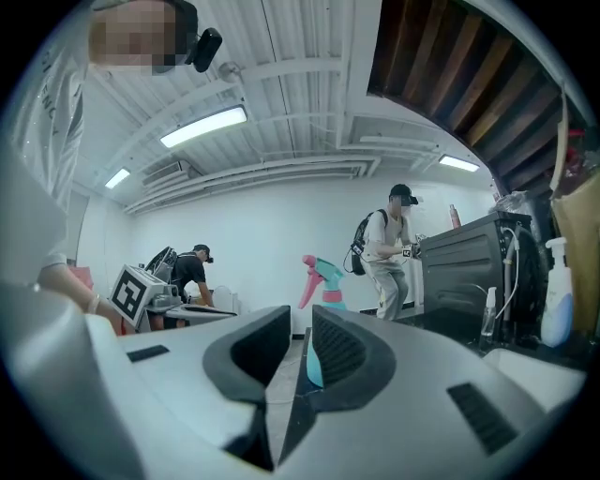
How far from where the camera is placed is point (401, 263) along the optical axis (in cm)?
185.0

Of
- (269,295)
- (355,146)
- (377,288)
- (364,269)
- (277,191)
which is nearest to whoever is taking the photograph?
(377,288)

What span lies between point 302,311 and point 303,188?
6.320ft

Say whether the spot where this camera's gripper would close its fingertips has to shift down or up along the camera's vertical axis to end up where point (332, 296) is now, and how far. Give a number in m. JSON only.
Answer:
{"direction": "down", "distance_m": 0.035}

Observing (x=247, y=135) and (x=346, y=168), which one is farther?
(x=346, y=168)

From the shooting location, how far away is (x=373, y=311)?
1728 mm

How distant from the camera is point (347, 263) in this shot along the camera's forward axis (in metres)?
1.955

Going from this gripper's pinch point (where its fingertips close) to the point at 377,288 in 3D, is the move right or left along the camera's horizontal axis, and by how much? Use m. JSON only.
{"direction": "right", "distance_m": 0.744}

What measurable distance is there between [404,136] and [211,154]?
3088 mm

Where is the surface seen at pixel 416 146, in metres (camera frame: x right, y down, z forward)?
(1.802, -1.417, 1.576)

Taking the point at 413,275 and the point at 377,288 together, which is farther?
the point at 413,275

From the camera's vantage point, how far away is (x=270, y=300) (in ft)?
6.457

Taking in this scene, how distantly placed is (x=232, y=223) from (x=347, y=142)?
2204 mm

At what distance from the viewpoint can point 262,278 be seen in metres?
2.058

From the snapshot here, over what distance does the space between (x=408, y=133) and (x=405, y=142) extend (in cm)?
28.3

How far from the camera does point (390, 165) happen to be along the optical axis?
2.157 m

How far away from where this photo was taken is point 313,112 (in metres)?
1.427

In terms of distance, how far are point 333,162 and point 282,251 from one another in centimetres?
156.6

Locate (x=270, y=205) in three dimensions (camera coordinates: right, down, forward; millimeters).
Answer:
(-488, -551, 2308)

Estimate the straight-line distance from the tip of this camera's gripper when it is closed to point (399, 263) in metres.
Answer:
1.533

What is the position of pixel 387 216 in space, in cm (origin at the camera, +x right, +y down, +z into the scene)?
(82.3, -21.1, 119.2)

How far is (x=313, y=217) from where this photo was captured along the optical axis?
218.0 cm

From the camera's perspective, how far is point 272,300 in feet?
6.452

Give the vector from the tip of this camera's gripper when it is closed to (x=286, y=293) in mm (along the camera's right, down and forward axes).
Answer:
(-184, 749, 1861)

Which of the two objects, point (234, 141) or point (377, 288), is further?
point (234, 141)

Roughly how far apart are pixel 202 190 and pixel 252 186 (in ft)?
3.764

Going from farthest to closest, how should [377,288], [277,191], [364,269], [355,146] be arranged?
[277,191] → [355,146] → [364,269] → [377,288]
